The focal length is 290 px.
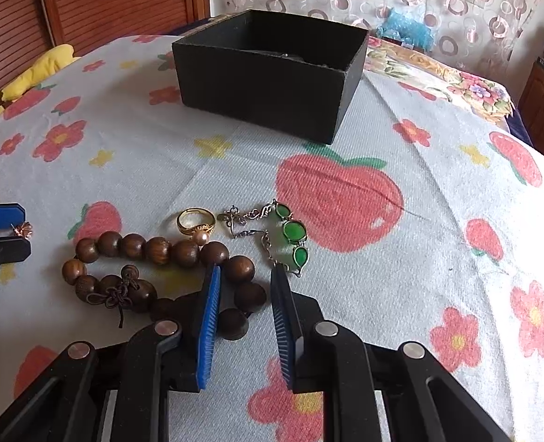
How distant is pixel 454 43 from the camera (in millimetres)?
1350

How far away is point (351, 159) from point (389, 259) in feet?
0.245

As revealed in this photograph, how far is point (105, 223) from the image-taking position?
0.144 m

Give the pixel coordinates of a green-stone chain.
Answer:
(289,232)

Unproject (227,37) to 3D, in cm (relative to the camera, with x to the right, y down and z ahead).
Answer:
(-3.8, -17.1, 22.7)

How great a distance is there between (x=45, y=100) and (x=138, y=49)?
147mm

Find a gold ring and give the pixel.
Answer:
[196, 221]

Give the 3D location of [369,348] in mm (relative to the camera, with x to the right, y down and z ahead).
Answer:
(30, 39, 78)

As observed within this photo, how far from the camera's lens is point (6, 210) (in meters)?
0.121

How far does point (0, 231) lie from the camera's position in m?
0.123

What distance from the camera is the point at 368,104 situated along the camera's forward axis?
231 millimetres

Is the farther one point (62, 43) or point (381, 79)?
point (62, 43)

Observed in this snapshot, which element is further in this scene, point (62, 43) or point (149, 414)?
point (62, 43)

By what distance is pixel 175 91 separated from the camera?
0.233m

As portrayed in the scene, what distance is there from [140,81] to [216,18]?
1171 millimetres

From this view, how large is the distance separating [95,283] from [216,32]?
0.721ft

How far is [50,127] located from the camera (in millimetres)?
201

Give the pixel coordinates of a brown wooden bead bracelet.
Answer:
[154,253]

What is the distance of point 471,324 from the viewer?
118 millimetres

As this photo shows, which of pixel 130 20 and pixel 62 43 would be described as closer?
pixel 62 43
